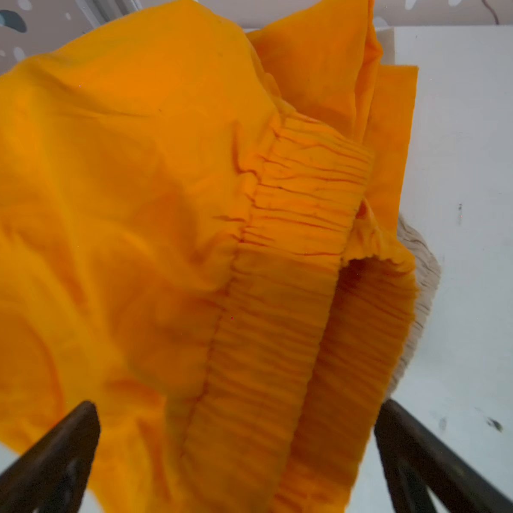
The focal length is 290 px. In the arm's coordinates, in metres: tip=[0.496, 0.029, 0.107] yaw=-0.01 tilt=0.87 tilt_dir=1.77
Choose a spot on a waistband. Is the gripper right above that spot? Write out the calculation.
Waistband: pixel (307, 213)
Going straight down, the gripper lands at: (269, 395)
Gap right in the picture: about 0.029 m
Gap up in the picture: about 0.062 m
Picture right, in the arm's axes = (cos(yaw), sin(yaw)) = (cos(-0.01), sin(-0.01)) = (1.000, -0.010)
Picture up, in the arm's axes = (-sin(yaw), cos(yaw)) = (0.010, 1.000)
Move = gap right * picture right + gap up * picture up = 0.029 * (1.000, -0.010) + 0.062 * (0.010, 1.000) = (0.030, 0.062) m
Goal = tip + move = (0.496, 0.029) + (0.030, 0.062) = (0.526, 0.091) m
Length of the move = sqrt(0.030^2 + 0.062^2) = 0.069 m
Lined up (within 0.02 m)? 0.069 >= 0.02, so no
